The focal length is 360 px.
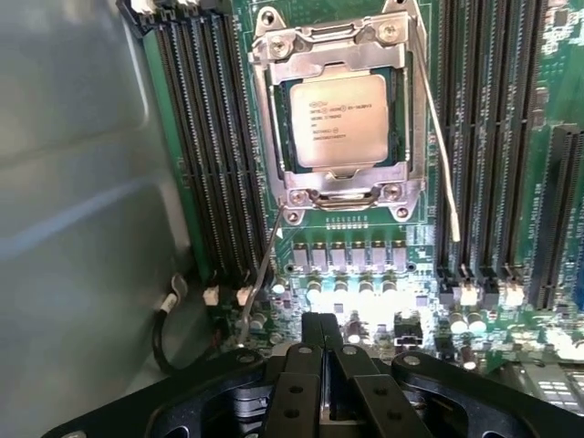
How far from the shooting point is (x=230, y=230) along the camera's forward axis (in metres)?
0.205

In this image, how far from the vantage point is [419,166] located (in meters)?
0.171

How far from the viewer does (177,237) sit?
0.683 ft

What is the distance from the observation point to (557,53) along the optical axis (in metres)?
0.145

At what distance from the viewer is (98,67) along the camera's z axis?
14.8cm

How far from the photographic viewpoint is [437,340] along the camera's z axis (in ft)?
0.678

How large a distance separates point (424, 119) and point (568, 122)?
0.060 metres

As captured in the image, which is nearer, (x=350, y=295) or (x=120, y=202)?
(x=120, y=202)

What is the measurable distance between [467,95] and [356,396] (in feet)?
0.437

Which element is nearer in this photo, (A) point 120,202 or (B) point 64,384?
(B) point 64,384

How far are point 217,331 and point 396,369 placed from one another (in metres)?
0.160

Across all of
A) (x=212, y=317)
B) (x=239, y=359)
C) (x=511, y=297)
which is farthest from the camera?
(x=212, y=317)

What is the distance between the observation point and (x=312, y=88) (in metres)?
0.161

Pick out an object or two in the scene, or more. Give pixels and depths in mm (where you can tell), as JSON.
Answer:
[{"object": "thin wire lever", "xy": [439, 137]}, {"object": "green motherboard", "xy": [366, 233], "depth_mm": 191}]

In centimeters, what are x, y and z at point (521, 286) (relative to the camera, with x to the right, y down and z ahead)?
(12.0, 3.3, 18.5)

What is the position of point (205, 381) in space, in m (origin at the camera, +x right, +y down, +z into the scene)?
(-0.022, 0.040, 0.090)

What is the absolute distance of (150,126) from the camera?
0.181 metres

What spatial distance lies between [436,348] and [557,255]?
79mm
